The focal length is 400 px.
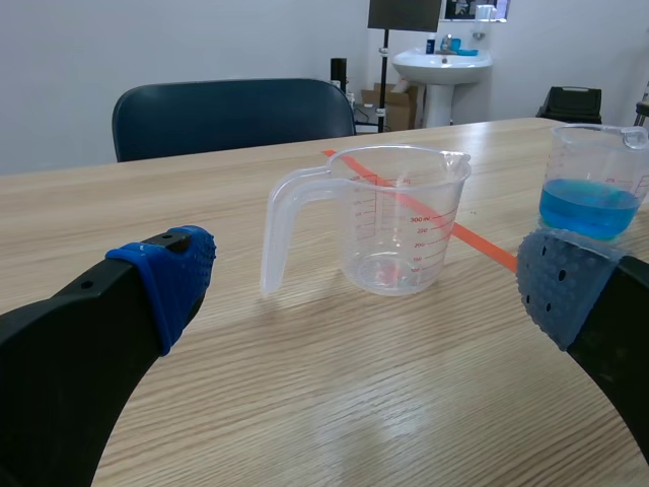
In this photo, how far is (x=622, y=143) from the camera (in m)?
0.344

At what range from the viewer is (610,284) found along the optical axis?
0.080m

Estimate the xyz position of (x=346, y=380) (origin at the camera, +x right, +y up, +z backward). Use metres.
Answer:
(0.010, -0.071, -0.217)

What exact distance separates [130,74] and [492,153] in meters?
1.453

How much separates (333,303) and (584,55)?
2.652 metres

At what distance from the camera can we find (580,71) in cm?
224.6

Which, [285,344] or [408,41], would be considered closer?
[285,344]

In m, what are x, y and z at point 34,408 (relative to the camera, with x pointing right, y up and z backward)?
(-0.046, -0.025, -0.061)

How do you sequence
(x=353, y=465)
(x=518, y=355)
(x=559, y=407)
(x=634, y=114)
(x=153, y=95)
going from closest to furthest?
(x=353, y=465)
(x=559, y=407)
(x=518, y=355)
(x=153, y=95)
(x=634, y=114)

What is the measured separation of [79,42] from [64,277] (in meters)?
1.493

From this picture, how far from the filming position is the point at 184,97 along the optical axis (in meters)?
0.686

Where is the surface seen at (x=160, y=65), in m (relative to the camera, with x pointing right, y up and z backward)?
(-0.654, 0.725, -1.546)

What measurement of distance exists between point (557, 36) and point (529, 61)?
0.176 metres

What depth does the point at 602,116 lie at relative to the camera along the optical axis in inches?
93.34

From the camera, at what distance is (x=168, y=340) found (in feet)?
0.324

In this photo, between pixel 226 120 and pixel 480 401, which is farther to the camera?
pixel 226 120

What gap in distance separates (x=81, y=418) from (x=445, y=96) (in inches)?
94.44

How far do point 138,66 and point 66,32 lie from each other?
0.237 meters

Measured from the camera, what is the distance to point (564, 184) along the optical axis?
1.135 feet

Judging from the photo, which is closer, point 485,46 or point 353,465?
point 353,465

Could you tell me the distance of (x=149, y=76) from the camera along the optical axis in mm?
1545

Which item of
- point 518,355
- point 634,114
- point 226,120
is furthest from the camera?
point 634,114

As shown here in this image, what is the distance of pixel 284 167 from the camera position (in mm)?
534
